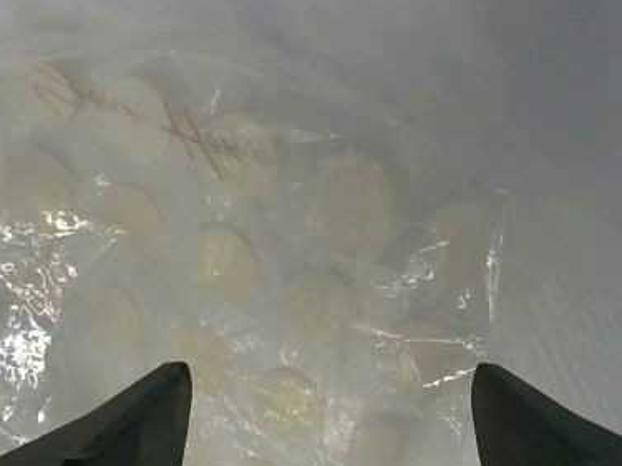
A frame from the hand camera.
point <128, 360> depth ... 258 mm
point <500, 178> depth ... 200 mm
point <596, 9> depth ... 184 mm
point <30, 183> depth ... 262 mm
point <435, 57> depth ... 203 mm
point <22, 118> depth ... 266 mm
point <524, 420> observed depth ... 109 mm
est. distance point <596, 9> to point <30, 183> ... 210 mm
